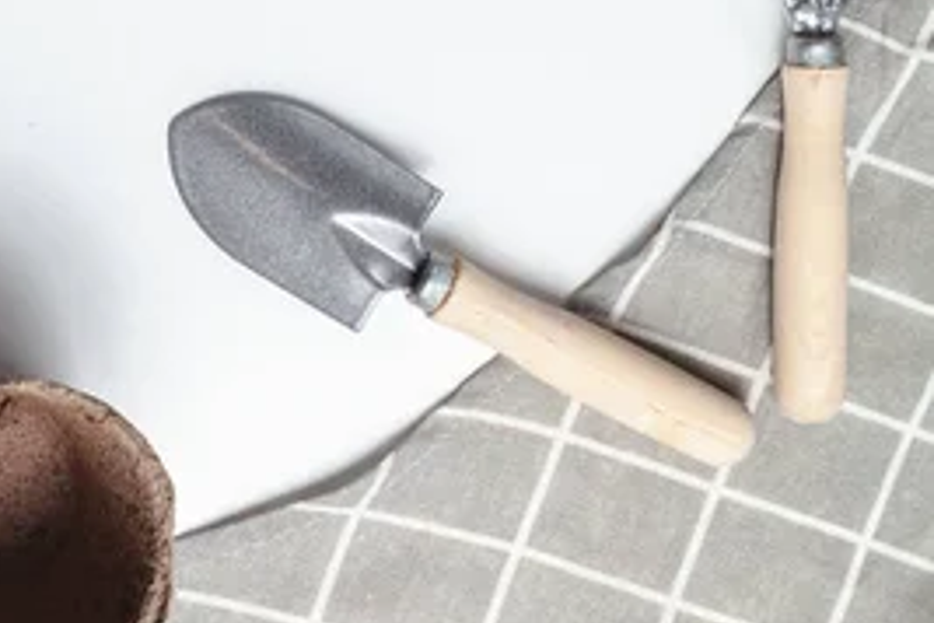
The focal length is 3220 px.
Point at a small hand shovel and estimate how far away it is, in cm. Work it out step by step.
Location: (379, 250)
Opposite edges: (169, 131), (743, 453)
Apparent size = sqrt((743 - 169)^2 + (453 - 131)^2) = 658 px
Physical size ≈ 19.9 cm
Distance = focal length * physical size / apparent size = 3220 * 19.9 / 658 = 97.4 cm
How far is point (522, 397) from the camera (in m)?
0.99
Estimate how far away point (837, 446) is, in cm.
99.1
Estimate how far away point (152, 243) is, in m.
0.98
